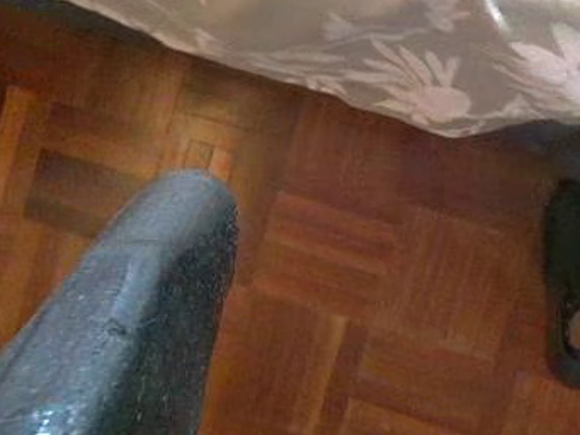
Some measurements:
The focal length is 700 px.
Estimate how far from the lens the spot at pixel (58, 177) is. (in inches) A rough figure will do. Close to 31 in.
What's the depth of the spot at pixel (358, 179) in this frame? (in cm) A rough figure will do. 72 cm, roughly.
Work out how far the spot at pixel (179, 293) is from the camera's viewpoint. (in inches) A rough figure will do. Roughly 3 in from the viewpoint.
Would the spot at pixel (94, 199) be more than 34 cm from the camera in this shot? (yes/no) Yes.
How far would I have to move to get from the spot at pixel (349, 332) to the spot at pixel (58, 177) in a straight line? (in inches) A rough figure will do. Best guess: 14 in.
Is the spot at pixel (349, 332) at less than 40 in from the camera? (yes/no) Yes.
